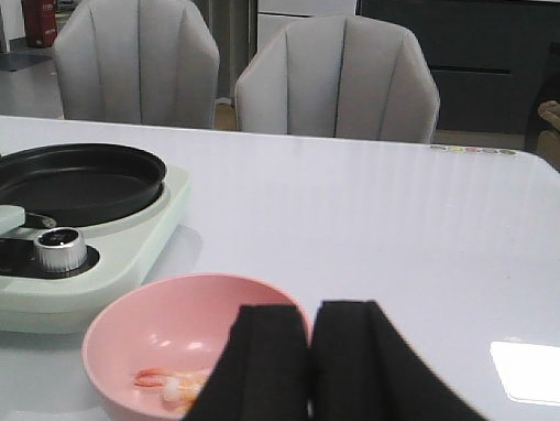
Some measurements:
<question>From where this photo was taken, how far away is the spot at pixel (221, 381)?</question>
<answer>The depth is 8.6 centimeters.</answer>
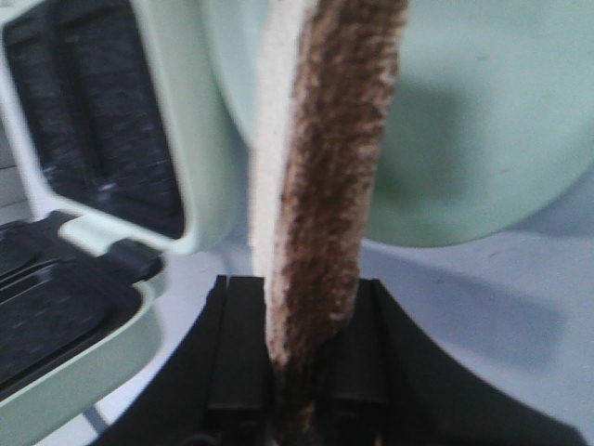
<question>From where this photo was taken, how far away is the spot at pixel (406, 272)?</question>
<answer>The depth is 21.7 centimeters.</answer>
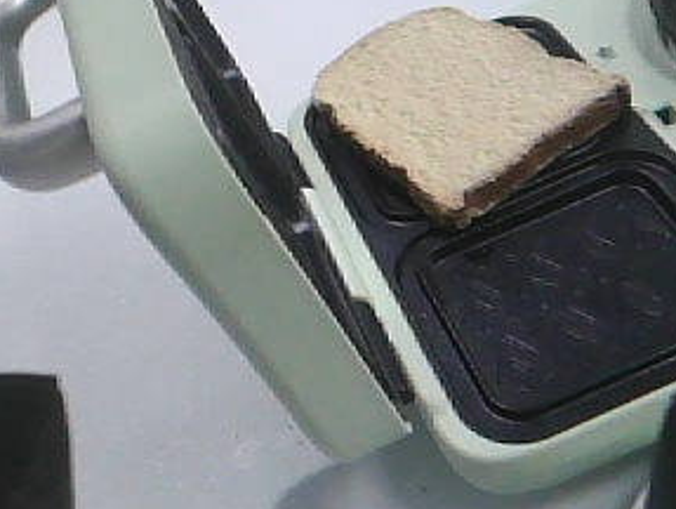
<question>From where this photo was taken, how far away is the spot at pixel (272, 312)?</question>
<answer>The depth is 33.0 centimeters.</answer>
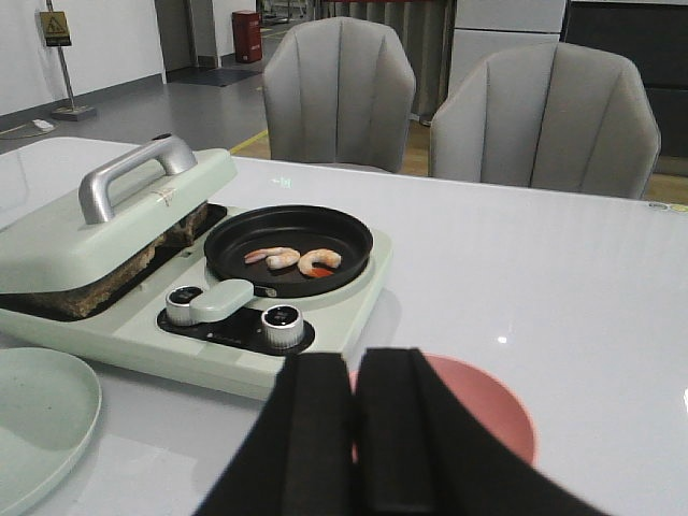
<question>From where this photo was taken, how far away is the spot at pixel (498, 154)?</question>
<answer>The depth is 127.3 centimeters.</answer>
